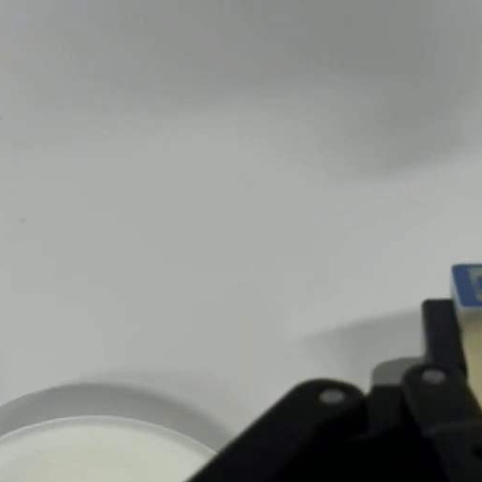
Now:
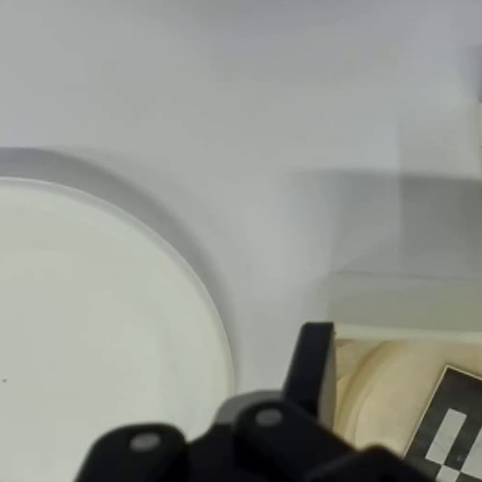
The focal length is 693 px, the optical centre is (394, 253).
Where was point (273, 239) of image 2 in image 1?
hidden
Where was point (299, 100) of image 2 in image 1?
[279, 276]
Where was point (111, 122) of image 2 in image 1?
[119, 344]
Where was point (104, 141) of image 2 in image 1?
[118, 362]
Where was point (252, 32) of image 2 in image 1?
[221, 229]
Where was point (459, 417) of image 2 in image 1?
out of view
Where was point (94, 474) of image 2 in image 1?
on the gripper
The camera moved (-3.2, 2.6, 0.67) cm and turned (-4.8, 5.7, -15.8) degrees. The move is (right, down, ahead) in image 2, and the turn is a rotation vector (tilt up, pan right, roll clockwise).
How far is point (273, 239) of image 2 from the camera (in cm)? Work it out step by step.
In image 1: hidden, so can't triangulate
Depth ≈ 25.8 cm
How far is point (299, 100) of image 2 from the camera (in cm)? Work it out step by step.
In image 1: (279, 276)
Lens distortion: small
Without the rotation = (279, 276) rotated by (4.8, -5.7, 15.8) degrees = (213, 176)
Parallax in x = 213 - 299 = -86 px
Pixels from centre = 213 - 394 = -181 px
Depth = (focal length × move right - pixels from centre × move ahead) / parallax = (693 × (-3.2) - (-181) × 0.67) / (-86) = (-2217.6 - (-121.27)) / (-86) = -2096.33 / (-86) = 24.4 cm
